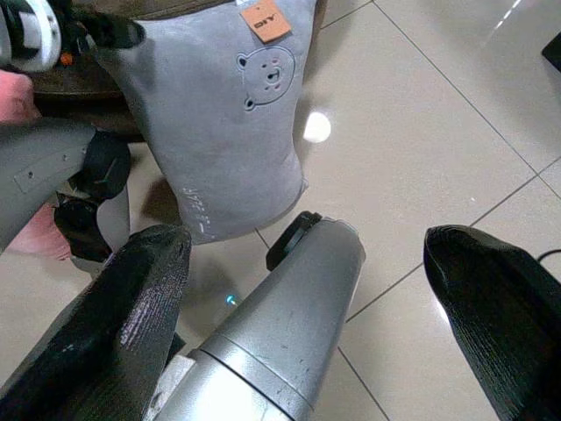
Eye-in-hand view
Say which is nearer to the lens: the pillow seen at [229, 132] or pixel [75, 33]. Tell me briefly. Pixel [75, 33], I think.
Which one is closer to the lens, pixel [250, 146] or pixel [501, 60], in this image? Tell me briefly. Looks like pixel [250, 146].
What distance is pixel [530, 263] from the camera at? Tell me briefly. 7.2cm or so.
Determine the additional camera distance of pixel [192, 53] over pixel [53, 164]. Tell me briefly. Estimated 5.6cm.
